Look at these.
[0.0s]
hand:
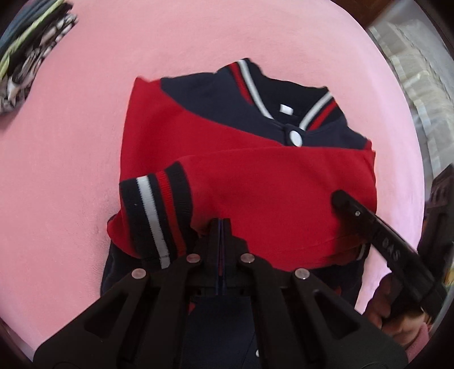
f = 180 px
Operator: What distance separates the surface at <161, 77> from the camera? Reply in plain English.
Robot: The surface at <161, 77> sits 15.5 centimeters from the camera.
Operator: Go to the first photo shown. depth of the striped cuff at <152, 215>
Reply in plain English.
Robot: Relative to the camera, the striped cuff at <152, 215> sits at a depth of 11.4 centimeters.
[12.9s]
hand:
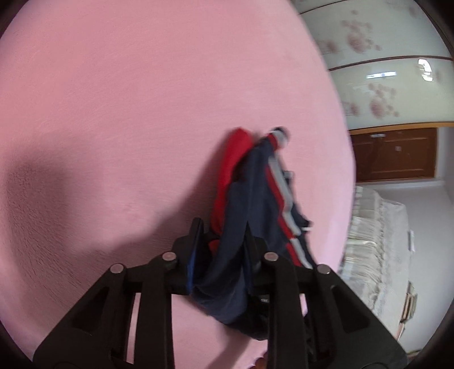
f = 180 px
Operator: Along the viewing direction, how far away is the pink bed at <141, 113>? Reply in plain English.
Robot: The pink bed at <141, 113> appears at a camera distance of 11.0 centimeters.
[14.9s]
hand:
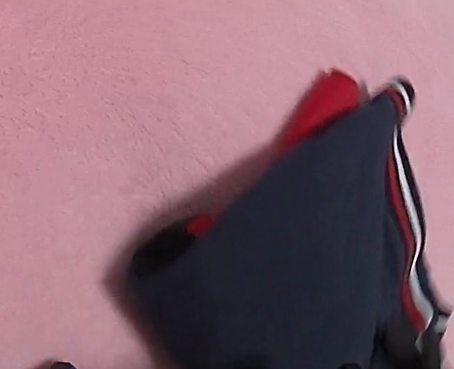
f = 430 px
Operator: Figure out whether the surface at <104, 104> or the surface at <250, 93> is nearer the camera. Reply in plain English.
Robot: Measured from the camera, the closer of the surface at <250, 93> and the surface at <104, 104> is the surface at <104, 104>.
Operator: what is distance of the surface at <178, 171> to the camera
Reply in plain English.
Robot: Measured from the camera, the surface at <178, 171> is 16.3 centimeters away.
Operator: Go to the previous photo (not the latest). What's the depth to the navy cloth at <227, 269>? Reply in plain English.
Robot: The distance from the camera to the navy cloth at <227, 269> is 10.0 centimeters.
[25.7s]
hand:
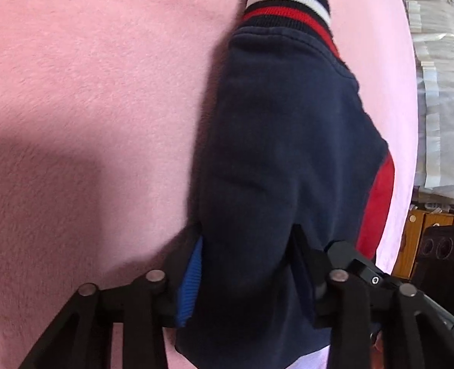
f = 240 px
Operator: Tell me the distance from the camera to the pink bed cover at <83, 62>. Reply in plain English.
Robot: The camera's distance to the pink bed cover at <83, 62> comes out to 8.3 centimeters.
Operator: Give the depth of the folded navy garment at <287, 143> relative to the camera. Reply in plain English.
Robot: In camera coordinates, the folded navy garment at <287, 143> has a depth of 10.5 centimeters.
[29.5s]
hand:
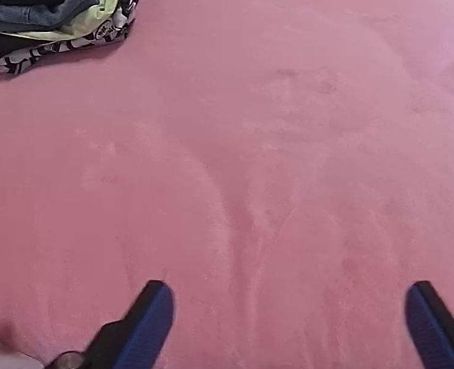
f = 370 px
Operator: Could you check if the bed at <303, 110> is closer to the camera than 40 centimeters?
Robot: No.
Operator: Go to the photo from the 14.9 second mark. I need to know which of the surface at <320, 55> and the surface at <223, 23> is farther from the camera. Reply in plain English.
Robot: Of the surface at <320, 55> and the surface at <223, 23>, the one farther from the camera is the surface at <320, 55>.
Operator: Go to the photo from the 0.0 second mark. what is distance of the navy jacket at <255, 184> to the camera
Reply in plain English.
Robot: The navy jacket at <255, 184> sits 13.9 centimeters from the camera.
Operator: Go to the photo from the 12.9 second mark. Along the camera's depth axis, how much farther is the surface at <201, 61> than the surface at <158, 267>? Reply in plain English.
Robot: Compared with the surface at <158, 267>, the surface at <201, 61> is farther from the lens by 8.4 centimeters.
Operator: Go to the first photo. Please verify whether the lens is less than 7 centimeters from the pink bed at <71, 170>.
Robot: No.
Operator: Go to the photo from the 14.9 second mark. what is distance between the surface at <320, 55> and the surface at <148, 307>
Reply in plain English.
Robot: Taking depth into account, the surface at <320, 55> and the surface at <148, 307> are 18.4 centimeters apart.
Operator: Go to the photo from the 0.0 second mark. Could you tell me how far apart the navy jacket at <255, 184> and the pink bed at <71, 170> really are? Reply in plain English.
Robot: distance from the navy jacket at <255, 184> to the pink bed at <71, 170> is roughly 17.1 centimeters
